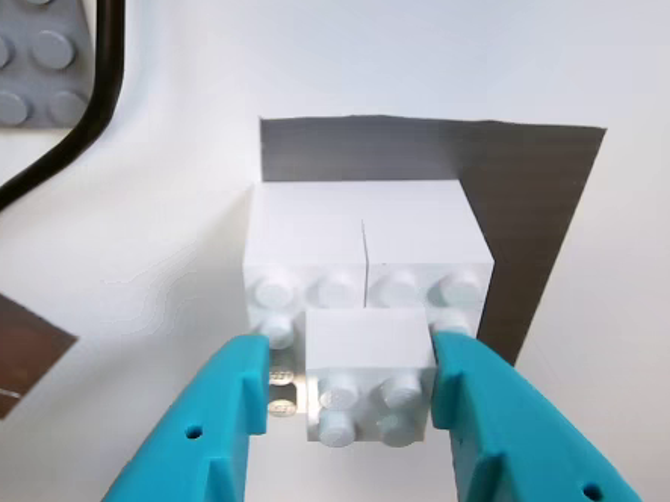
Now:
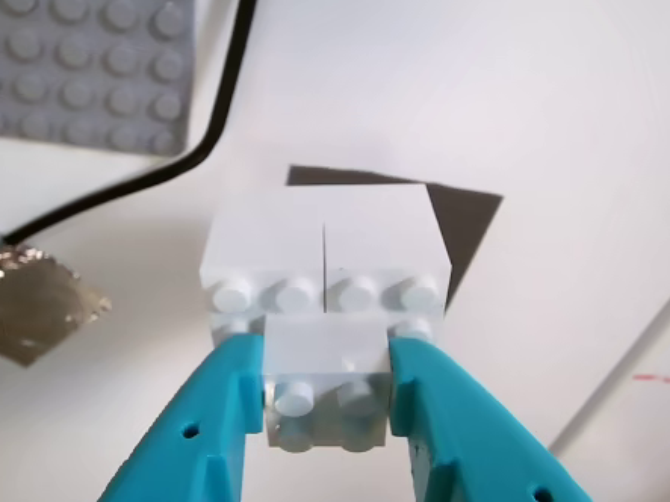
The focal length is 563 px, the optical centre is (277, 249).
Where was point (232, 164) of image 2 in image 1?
[177, 128]
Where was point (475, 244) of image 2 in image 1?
[575, 208]
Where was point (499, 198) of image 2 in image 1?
[600, 132]
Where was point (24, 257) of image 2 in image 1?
out of view
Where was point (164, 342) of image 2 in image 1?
[156, 380]
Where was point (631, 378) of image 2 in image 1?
out of view
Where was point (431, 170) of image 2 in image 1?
[484, 97]
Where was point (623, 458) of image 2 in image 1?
out of view
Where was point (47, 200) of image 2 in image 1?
out of view
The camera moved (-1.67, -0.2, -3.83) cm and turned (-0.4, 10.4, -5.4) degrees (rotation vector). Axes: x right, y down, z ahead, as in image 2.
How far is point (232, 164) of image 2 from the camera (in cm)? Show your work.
In image 1: (177, 128)
Lens distortion: small
With the camera's turn undone = (177, 128) rotated by (0.4, -10.4, 5.4) degrees = (80, 104)
Disparity in x = 80 - 232 = -152 px
Pixels from centre = 80 - 277 = -197 px
Depth = (focal length * move right - pixels from centre * move ahead) / disparity = (563 * (-1.67) - (-197) * (-3.83)) / (-152) = (-940.21 - 754.51) / (-152) = -1694.72 / (-152) = 11.1 cm
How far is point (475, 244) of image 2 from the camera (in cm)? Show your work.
In image 1: (575, 208)
Lens distortion: small
With the camera's turn undone = (575, 208) rotated by (0.4, -10.4, 5.4) degrees = (457, 229)
Disparity in x = 457 - 475 = -18 px
Pixels from centre = 457 - 277 = 180 px
Depth = (focal length * move right - pixels from centre * move ahead) / disparity = (563 * (-1.67) - 180 * (-3.83)) / (-18) = (-940.21 - (-689.4)) / (-18) = -250.81 / (-18) = 13.9 cm
